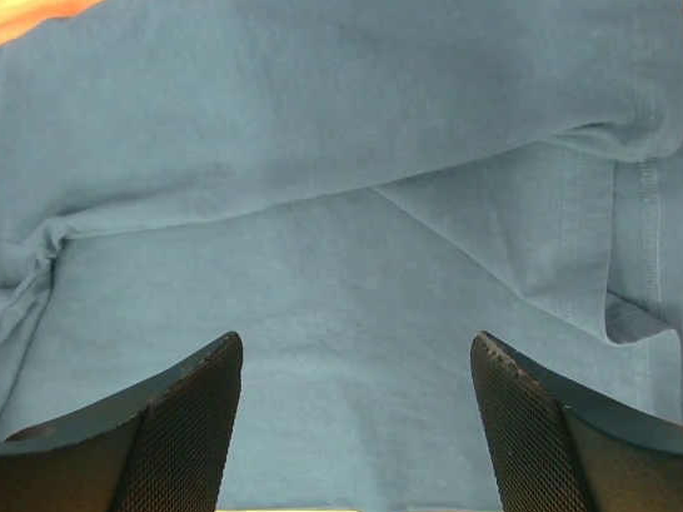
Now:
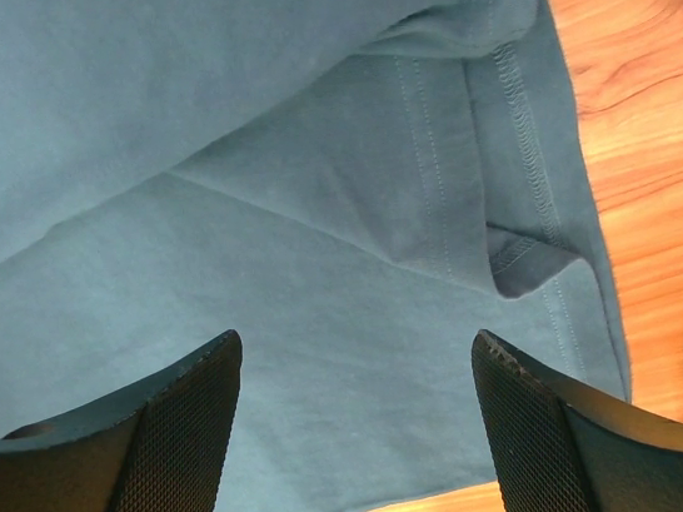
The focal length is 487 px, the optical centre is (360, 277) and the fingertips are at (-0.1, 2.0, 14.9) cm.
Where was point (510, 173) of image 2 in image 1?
[630, 252]
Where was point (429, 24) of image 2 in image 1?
[603, 132]
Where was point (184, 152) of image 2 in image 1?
[391, 176]
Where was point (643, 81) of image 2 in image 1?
out of view
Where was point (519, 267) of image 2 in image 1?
[622, 323]
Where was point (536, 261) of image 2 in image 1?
[636, 322]
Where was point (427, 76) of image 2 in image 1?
[585, 167]
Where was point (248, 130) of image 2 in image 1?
[443, 173]
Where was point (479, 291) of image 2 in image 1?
[590, 333]
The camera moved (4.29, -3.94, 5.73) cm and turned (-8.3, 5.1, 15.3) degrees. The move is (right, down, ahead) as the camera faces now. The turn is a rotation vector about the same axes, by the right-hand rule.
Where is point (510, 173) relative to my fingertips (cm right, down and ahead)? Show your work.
Match in image 1: (630, 252)
Lens distortion: small
Without the rotation = (630, 252) rotated by (8.3, -5.1, -15.3) degrees = (558, 119)
Parallax in y = 119 - 173 = -54 px
Pixels from centre = 119 - 277 = -158 px
Depth = (focal length * move down - pixels from centre * move ahead) / parallax = (487 * (-3.94) - (-158) * 5.73) / (-54) = (-1918.78 - (-905.34)) / (-54) = -1013.44 / (-54) = 18.8 cm
Right of the camera = (x - centre x) * depth / focal length = (510 - 360) * 18.8 / 487 = 5.8 cm
Down from the camera = (y - centre y) * depth / focal length = (173 - 277) * 18.8 / 487 = -4.0 cm
From the fingertips = (right, down, depth) - fingertips = (5.8, -4.0, 18.8) - (-0.1, 2.0, 14.9) = (5.9, -6.0, 3.9) cm
Would the fingertips close on that exact spot? no
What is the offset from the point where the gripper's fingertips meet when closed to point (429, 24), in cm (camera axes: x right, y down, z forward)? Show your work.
Match in image 1: (603, 132)
Lens distortion: small
Without the rotation = (603, 132) rotated by (8.3, -5.1, -15.3) degrees = (508, 2)
Parallax in x = 508 - 429 = 79 px
Pixels from centre = 508 - 360 = 148 px
Depth = (focal length * move right - pixels from centre * move ahead) / parallax = (487 * 4.29 - 148 * 5.73) / 79 = (2089.23 - 848.04) / 79 = 1241.19 / 79 = 15.7 cm
Right of the camera = (x - centre x) * depth / focal length = (429 - 360) * 15.7 / 487 = 2.2 cm
Down from the camera = (y - centre y) * depth / focal length = (24 - 277) * 15.7 / 487 = -8.2 cm
From the fingertips = (right, down, depth) - fingertips = (2.2, -8.2, 15.7) - (-0.1, 2.0, 14.9) = (2.3, -10.2, 0.8) cm
Would the fingertips close on that exact spot? no
